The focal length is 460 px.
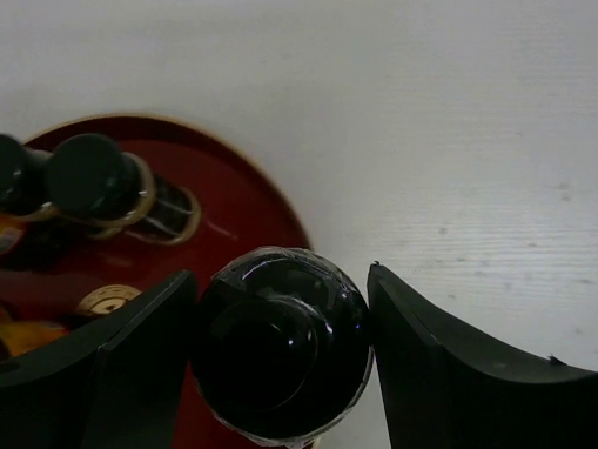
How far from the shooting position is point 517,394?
0.153 ft

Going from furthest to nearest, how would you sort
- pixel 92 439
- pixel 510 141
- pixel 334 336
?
pixel 510 141 → pixel 334 336 → pixel 92 439

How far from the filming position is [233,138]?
0.326m

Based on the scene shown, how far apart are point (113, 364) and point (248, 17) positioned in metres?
0.317

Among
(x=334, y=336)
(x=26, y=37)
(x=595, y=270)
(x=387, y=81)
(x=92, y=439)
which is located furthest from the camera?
(x=26, y=37)

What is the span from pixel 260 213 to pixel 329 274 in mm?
179

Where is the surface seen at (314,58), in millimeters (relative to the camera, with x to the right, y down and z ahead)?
(11, -118, 327)

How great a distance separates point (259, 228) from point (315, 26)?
153mm

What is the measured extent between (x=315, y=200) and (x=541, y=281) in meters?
0.147

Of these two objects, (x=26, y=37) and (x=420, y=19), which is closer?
(x=420, y=19)

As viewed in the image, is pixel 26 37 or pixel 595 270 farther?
pixel 26 37

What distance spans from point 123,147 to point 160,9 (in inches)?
4.55

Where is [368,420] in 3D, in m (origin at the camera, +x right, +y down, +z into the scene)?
(0.042, 0.117, 0.278)

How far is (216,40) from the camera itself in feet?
1.125

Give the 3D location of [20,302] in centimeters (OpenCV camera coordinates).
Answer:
(-19.8, 5.5, 32.5)

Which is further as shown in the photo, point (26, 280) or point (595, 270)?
point (26, 280)

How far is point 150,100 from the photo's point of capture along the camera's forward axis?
1.125ft

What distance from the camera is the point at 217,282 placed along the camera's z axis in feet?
0.451

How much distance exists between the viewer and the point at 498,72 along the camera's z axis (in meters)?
0.304

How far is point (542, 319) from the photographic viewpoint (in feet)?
0.893

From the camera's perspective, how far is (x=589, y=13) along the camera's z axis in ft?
0.988

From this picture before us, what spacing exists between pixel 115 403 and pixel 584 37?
13.59 inches

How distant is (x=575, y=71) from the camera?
29.6 centimetres
